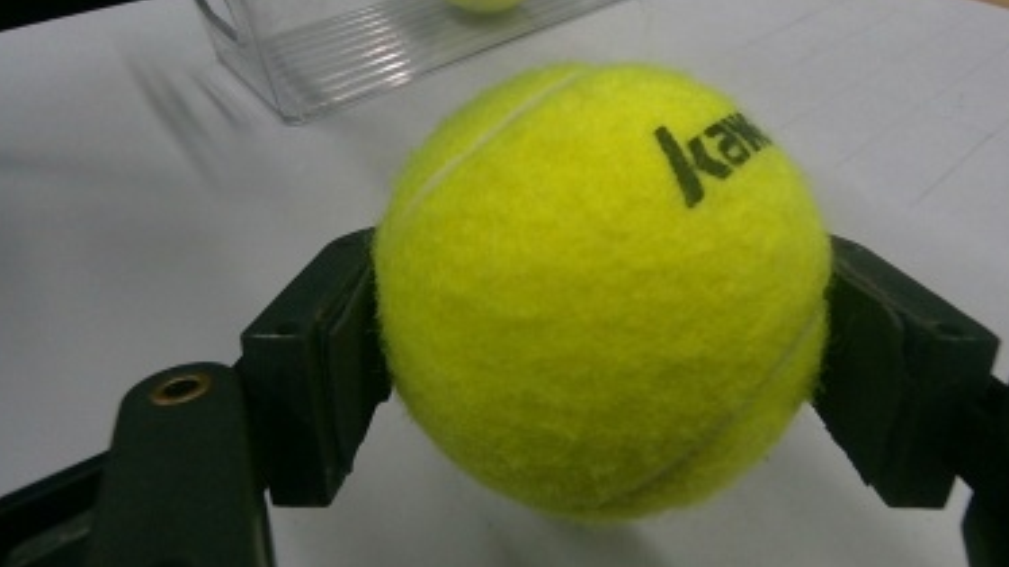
The fuzzy yellow-green tennis ball at <602, 263> has a width of 0.046m.
From where the picture was taken, the fuzzy yellow-green tennis ball at <602, 263> is about 0.050m away.
